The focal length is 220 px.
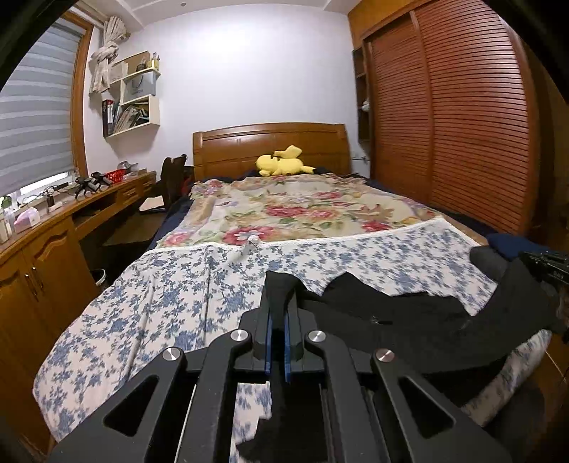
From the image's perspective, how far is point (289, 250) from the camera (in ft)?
2.195

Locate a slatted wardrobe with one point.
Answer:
[462,125]

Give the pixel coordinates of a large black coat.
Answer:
(409, 321)

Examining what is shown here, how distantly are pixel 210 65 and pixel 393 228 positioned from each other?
191.9 centimetres

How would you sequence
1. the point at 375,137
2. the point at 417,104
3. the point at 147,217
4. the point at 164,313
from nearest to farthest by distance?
the point at 164,313, the point at 417,104, the point at 147,217, the point at 375,137

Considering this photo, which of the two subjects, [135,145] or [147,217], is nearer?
[147,217]

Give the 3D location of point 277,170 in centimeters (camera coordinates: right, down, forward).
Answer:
(-1.2, -51.5, 157.0)

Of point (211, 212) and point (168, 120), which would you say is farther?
point (168, 120)

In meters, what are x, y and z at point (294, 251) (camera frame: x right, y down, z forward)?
(0.049, 0.034, 0.668)

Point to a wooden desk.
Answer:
(53, 228)

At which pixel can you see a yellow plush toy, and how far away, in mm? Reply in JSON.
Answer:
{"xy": [281, 166], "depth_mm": 1576}

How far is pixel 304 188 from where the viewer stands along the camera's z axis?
4.582 feet

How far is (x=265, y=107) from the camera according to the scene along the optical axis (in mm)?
1643

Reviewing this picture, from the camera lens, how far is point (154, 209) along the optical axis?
4.236ft

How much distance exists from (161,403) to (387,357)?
0.077m

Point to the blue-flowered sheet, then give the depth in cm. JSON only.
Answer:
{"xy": [171, 296], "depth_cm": 47.9}

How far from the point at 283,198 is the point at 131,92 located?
1606mm

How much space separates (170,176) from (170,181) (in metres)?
0.045

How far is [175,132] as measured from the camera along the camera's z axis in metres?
1.595

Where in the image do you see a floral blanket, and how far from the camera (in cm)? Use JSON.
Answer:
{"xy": [302, 210], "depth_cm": 102.3}

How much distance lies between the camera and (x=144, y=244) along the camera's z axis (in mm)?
986

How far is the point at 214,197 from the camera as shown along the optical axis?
130.4 cm

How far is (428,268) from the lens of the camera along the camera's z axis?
50.3 cm
